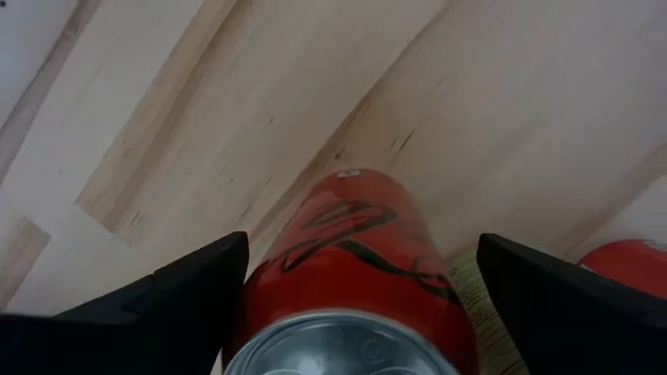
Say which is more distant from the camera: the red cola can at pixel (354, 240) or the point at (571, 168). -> The point at (571, 168) is more distant.
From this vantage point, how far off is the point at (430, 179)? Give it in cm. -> Looks like 18.1 cm.
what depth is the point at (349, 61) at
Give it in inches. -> It's roughly 6.7 in from the lens.
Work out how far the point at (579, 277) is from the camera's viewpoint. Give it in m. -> I'd estimate 0.073 m.
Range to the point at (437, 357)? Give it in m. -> I'd say 0.067 m.
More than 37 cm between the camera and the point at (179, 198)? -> No
